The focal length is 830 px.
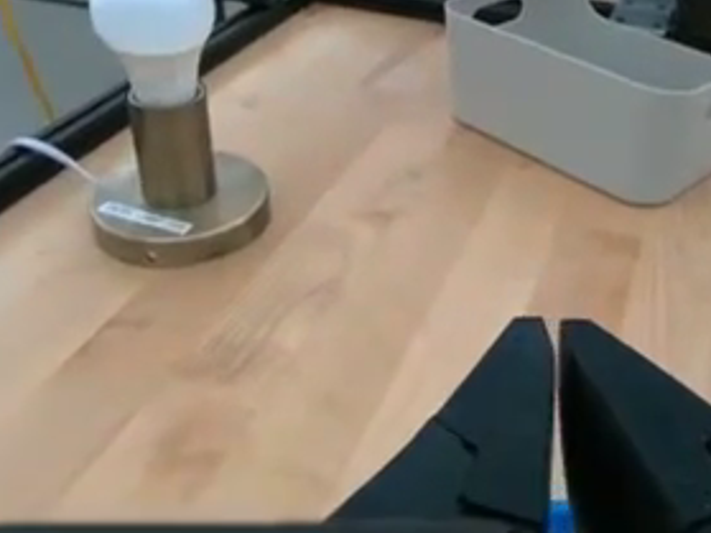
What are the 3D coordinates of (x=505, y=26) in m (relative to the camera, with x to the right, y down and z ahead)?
(0.117, -0.186, 0.623)

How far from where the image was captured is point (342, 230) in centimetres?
47.9

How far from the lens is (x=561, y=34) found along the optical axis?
0.620 metres

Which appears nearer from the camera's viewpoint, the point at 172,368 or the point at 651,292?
the point at 172,368

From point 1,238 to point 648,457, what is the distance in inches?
18.28

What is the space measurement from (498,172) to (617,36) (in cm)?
16.3

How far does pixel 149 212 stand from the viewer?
18.23 inches

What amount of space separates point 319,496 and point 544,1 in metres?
0.442

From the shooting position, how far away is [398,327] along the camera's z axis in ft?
1.351

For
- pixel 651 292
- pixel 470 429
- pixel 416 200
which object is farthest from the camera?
pixel 416 200

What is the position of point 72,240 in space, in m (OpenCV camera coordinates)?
(-0.152, -0.015, 0.475)

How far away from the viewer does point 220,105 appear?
0.612 metres

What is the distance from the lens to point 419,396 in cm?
37.4

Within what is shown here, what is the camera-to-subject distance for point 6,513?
0.333m

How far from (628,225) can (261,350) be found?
0.230 m

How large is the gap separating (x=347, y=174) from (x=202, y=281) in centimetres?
13.1

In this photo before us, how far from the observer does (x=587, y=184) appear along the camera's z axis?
51.8cm

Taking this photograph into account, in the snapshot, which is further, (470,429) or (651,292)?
(651,292)

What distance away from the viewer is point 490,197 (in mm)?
509

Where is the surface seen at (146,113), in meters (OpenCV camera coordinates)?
(-0.106, -0.080, 0.440)

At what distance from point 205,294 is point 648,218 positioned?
26.3cm

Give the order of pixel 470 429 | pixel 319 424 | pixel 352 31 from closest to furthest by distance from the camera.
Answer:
pixel 470 429, pixel 319 424, pixel 352 31
